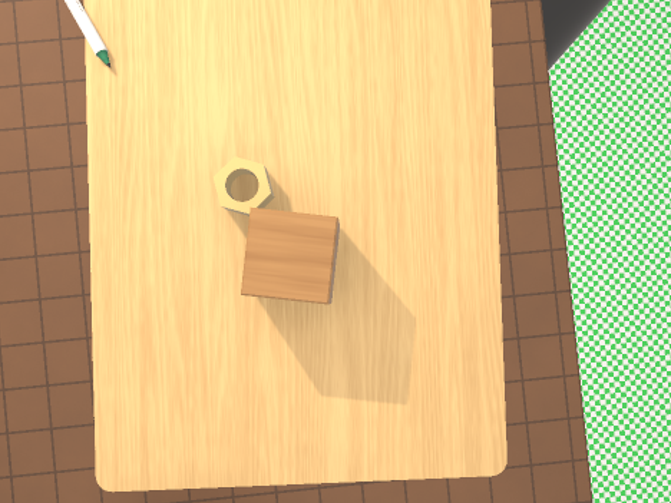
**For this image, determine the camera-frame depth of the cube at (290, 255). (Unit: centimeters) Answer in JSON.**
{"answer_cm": 33.7}

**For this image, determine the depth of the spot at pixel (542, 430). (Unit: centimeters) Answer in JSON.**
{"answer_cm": 37.5}

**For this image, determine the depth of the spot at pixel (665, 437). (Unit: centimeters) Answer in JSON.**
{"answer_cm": 98.2}

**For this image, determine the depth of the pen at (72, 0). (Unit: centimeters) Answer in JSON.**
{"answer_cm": 39.4}

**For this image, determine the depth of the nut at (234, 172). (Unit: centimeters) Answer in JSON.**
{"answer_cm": 37.9}

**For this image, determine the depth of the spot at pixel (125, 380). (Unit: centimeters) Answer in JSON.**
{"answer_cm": 38.4}

